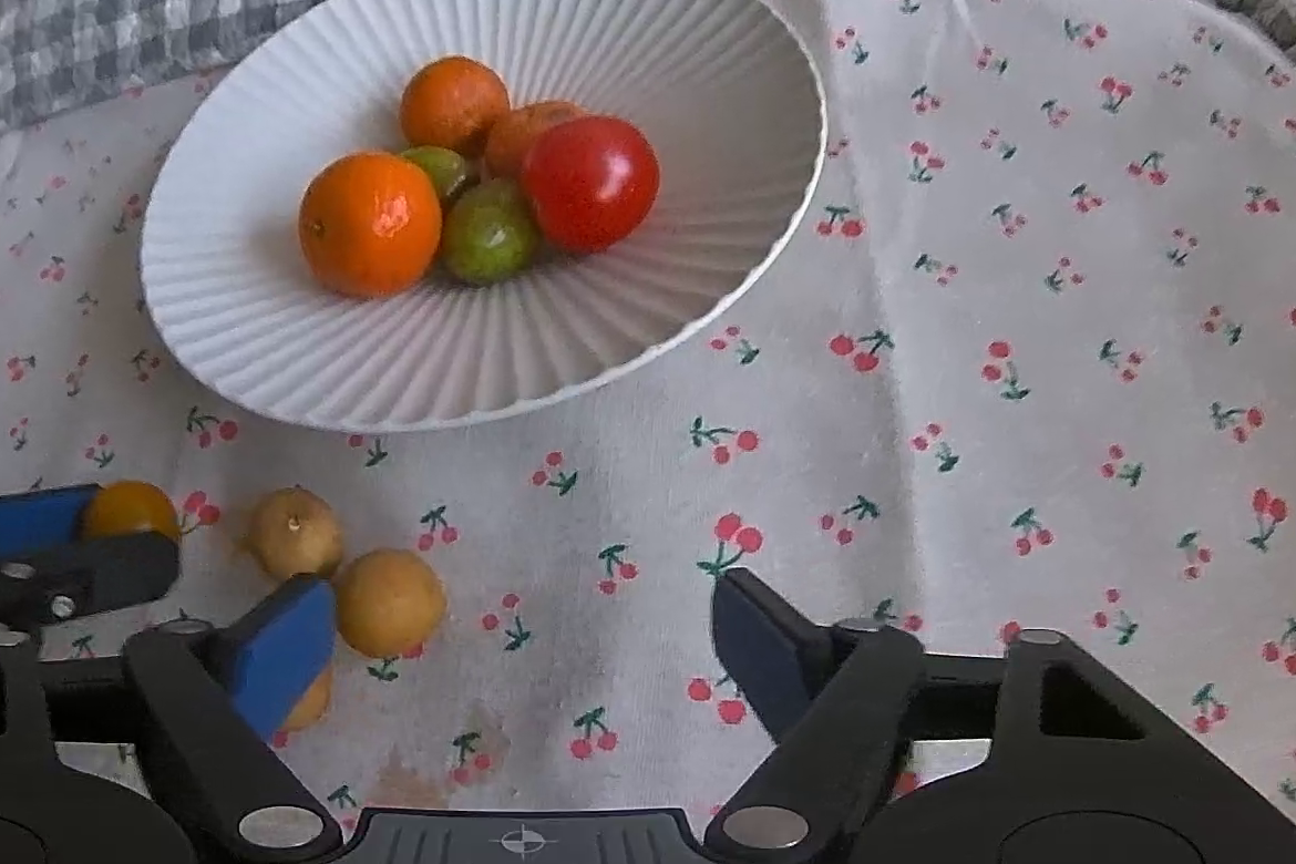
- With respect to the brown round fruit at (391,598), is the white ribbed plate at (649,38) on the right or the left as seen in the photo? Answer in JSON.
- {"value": "right"}
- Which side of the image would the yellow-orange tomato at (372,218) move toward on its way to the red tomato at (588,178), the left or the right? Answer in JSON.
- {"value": "right"}
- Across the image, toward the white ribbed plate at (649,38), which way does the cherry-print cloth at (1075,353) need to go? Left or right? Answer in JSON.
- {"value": "left"}
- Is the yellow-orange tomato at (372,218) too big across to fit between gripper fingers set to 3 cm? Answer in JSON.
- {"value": true}
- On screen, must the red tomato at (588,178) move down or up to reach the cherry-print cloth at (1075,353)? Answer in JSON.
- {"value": "down"}
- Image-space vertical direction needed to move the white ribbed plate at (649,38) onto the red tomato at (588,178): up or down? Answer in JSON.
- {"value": "down"}
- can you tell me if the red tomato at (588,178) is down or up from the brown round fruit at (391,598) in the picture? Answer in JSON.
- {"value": "up"}
